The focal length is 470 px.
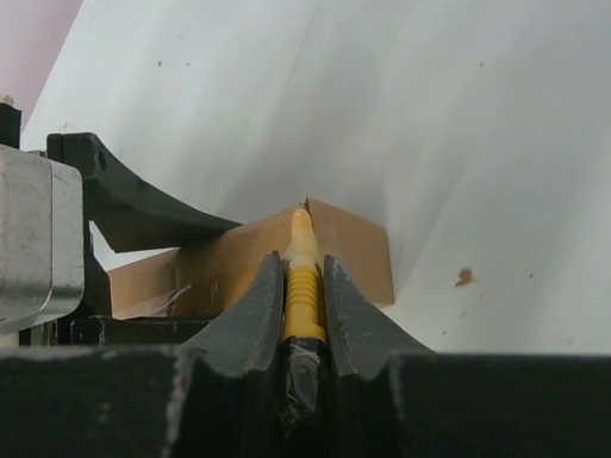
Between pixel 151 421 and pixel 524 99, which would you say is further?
pixel 524 99

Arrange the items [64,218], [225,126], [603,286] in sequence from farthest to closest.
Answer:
[225,126] > [603,286] > [64,218]

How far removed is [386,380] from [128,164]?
0.491 metres

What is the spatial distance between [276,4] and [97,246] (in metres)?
0.294

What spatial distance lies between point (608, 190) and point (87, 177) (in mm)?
253

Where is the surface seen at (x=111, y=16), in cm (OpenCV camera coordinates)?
(-24.8, -27.2, 58.4)

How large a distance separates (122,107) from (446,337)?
0.427 metres

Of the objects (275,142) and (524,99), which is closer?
(524,99)

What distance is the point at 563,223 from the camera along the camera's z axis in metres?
0.250

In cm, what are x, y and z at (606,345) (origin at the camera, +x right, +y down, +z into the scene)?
(14.9, 5.8, 22.8)

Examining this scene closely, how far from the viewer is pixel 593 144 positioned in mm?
251

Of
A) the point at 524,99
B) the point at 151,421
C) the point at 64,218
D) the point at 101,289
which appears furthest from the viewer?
the point at 524,99

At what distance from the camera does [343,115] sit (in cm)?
34.8

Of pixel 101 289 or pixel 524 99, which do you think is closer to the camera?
pixel 101 289

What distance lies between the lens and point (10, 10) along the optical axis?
62.3 cm

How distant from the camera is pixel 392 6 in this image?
1.138ft

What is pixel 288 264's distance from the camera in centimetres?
13.5

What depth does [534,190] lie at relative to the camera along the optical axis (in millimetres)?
263

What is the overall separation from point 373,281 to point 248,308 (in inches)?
7.21

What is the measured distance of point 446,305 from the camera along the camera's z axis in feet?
0.903

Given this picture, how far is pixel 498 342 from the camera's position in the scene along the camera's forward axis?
255mm

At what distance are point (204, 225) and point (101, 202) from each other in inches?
2.32

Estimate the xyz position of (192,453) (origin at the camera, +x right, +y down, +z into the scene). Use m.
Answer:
(-0.011, 0.021, 0.045)
